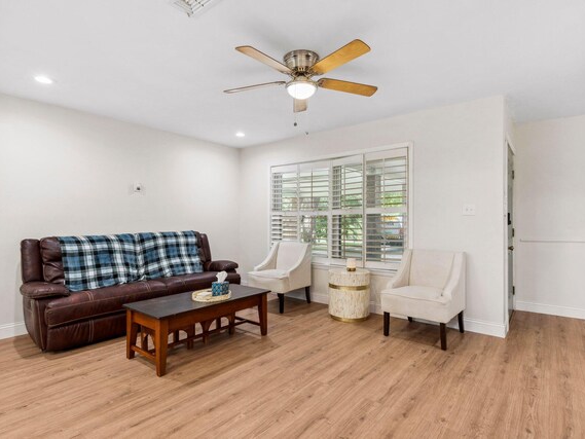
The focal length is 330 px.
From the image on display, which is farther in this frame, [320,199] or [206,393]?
[320,199]

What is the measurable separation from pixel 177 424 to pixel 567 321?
4371 mm

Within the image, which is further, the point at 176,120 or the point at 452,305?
the point at 176,120

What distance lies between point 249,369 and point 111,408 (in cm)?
99

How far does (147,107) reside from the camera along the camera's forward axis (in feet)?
12.6

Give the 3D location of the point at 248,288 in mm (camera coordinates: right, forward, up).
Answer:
(-475, 3584, -741)

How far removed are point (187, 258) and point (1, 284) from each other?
6.38 ft

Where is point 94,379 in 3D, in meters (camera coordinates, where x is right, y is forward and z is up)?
(-1.51, 2.54, -1.22)

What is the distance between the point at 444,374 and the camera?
2.62 meters

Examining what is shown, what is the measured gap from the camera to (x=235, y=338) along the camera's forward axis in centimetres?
340

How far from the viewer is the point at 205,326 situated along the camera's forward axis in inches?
125

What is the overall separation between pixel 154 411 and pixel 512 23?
11.2 ft

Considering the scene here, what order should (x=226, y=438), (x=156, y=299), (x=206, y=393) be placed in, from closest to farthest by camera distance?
(x=226, y=438), (x=206, y=393), (x=156, y=299)

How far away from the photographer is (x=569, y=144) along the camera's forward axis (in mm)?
4089

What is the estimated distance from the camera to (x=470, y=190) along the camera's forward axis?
3.63 m

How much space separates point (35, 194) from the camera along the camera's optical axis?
365 centimetres

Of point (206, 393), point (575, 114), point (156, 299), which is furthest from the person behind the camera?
point (575, 114)

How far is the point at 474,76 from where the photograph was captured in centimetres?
299

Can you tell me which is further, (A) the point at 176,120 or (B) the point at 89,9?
(A) the point at 176,120

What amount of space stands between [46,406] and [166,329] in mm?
834

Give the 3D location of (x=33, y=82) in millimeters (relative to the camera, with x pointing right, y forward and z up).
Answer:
(-2453, 3162, 1295)

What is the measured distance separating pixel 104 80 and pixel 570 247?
217 inches

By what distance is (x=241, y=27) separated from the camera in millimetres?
2254
